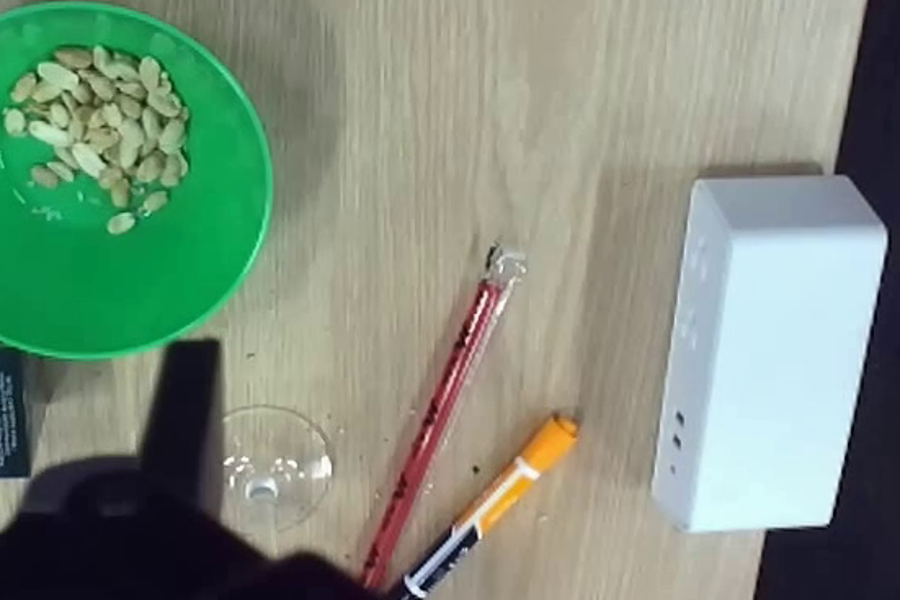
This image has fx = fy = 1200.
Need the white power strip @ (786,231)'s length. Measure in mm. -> about 182 millimeters
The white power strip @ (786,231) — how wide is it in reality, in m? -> about 0.091 meters
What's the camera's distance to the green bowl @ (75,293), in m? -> about 0.546 meters
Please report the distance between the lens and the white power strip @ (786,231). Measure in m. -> about 0.559 meters
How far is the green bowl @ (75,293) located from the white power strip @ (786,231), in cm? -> about 33.0 centimeters
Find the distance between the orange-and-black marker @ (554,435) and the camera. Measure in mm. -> about 648 millimeters
